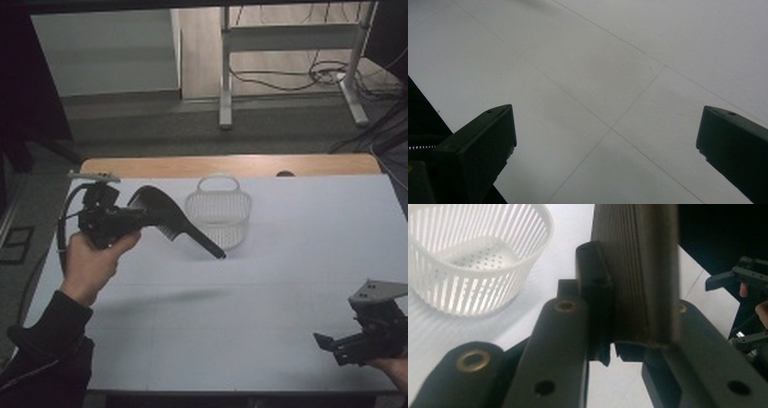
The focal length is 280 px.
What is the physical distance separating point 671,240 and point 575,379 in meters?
0.036

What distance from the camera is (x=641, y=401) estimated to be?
1.126 ft

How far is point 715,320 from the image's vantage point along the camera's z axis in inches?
20.21

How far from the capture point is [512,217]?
31.8 centimetres

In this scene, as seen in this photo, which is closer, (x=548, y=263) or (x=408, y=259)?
(x=408, y=259)

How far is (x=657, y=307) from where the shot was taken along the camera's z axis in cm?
6.4

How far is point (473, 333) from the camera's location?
28.2 cm

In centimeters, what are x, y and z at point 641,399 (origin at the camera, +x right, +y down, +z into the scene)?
(6.5, 11.4, 34.4)

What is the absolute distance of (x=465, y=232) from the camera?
307 mm

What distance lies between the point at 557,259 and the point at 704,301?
308 mm

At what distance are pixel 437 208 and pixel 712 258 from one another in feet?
2.124

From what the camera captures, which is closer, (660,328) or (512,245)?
(660,328)

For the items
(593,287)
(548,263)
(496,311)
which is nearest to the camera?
(593,287)

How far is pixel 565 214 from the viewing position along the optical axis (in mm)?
457

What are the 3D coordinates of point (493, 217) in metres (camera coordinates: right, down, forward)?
(-0.110, -0.104, 0.317)

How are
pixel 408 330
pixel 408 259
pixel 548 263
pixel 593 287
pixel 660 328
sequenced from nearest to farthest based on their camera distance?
pixel 660 328 < pixel 593 287 < pixel 408 259 < pixel 408 330 < pixel 548 263

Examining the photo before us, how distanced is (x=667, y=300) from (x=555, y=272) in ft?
1.075

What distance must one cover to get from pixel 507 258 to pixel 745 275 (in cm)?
32.1

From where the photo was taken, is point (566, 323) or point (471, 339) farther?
point (471, 339)

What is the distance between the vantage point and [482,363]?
2.46 inches

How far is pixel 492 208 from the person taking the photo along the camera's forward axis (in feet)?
0.994

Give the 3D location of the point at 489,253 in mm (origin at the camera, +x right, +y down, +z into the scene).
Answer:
(-122, -66, 339)
